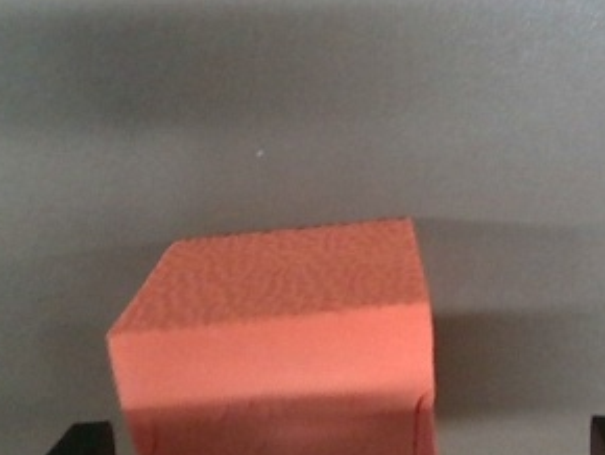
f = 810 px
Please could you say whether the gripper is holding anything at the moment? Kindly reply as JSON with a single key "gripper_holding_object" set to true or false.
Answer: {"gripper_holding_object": false}
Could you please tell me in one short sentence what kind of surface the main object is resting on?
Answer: It is resting on a plain grey surface.
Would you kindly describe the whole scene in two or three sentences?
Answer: A reddish-orange block sits on a plain grey surface, near the bottom of the view. Its top face looks textured, while the face towards the camera is smoother. Dark tips, likely of the gripper, show at the lower left and right edges.
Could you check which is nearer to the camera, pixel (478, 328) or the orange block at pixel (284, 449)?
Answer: orange block at pixel (284, 449)
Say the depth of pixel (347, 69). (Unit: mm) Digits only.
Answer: 189
